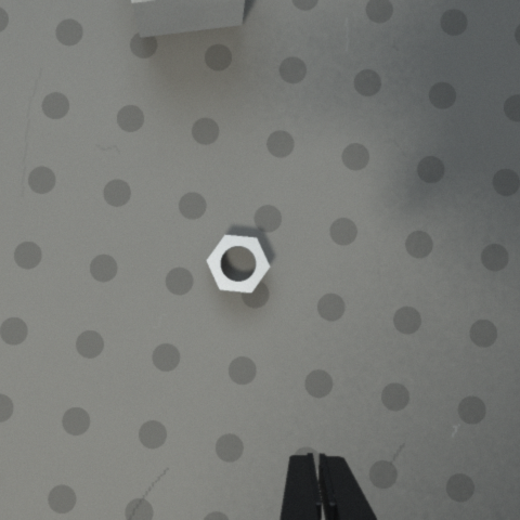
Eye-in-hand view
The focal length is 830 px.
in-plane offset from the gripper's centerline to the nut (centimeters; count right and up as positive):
-1.2, 1.6
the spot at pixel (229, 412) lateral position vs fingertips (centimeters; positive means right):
-1.6
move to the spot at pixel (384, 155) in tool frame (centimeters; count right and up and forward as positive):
3.0, 4.1, 13.8
